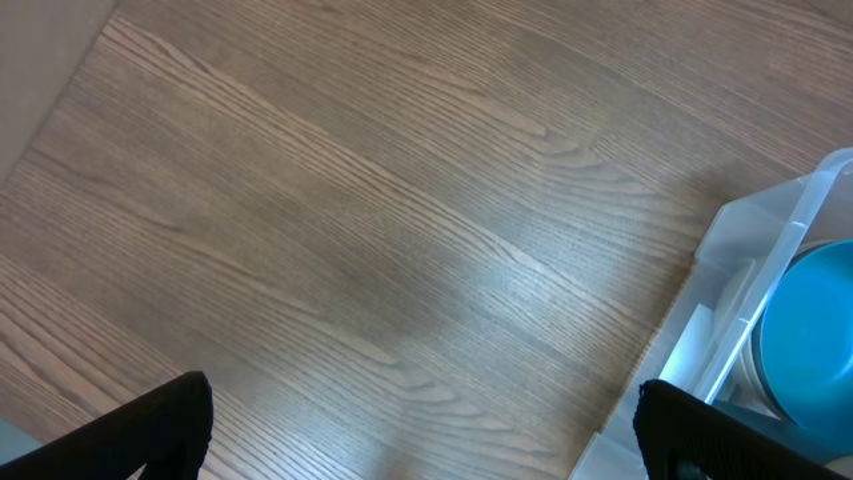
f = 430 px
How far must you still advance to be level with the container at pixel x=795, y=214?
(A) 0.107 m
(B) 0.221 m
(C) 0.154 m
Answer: (B) 0.221 m
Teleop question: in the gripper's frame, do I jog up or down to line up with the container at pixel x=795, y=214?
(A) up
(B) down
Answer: (B) down
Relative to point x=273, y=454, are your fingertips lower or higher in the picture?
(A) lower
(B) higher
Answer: (B) higher
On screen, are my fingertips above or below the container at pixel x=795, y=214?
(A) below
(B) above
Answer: (A) below
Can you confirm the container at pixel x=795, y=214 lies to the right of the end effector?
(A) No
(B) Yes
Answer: (B) Yes
